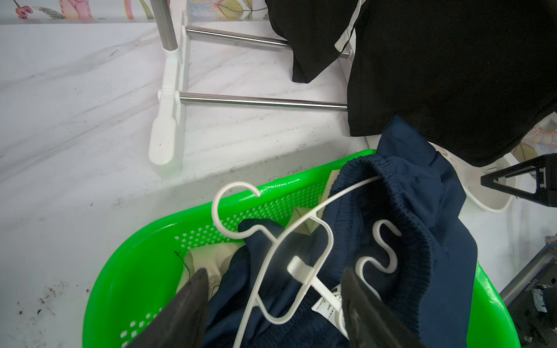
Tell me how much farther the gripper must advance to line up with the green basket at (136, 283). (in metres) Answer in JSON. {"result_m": 0.05}
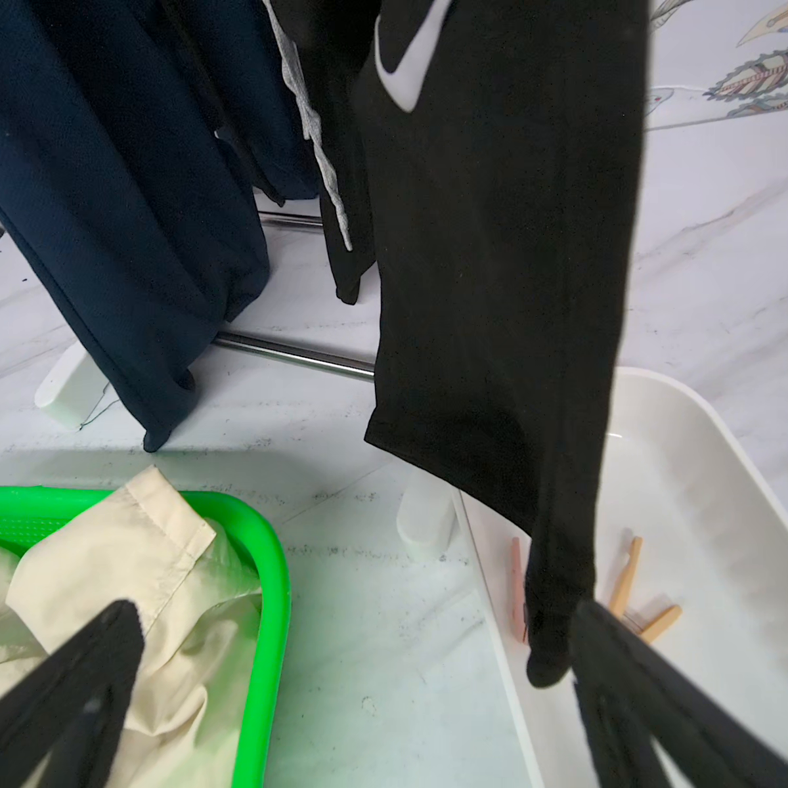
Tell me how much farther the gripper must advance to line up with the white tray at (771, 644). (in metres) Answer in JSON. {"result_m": 0.10}
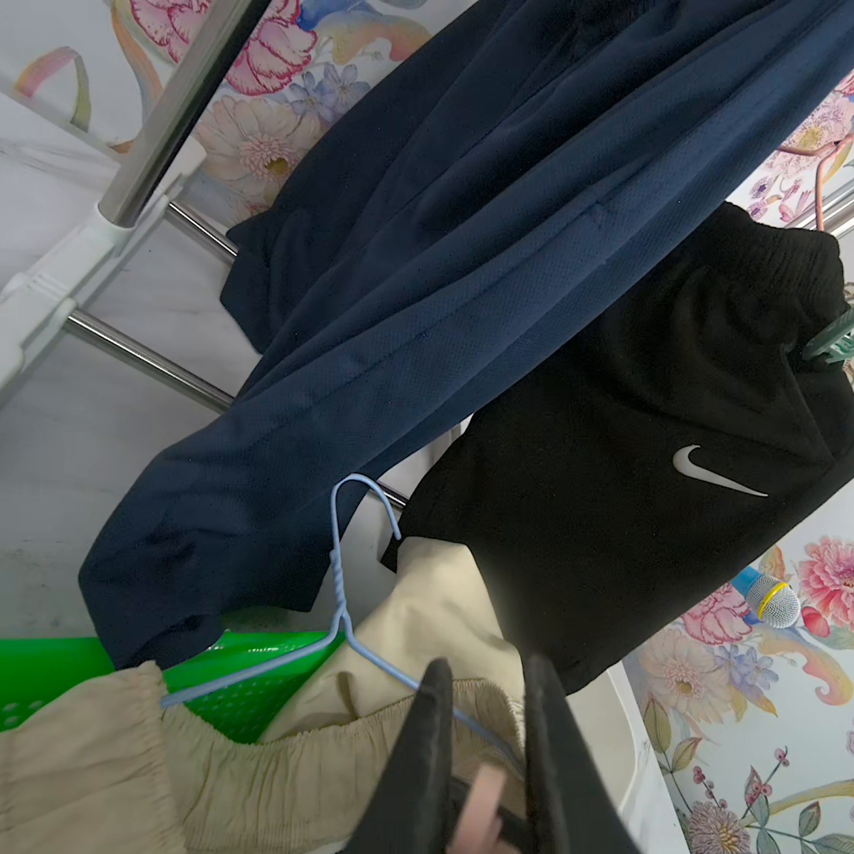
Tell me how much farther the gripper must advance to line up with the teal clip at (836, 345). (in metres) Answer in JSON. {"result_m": 0.24}
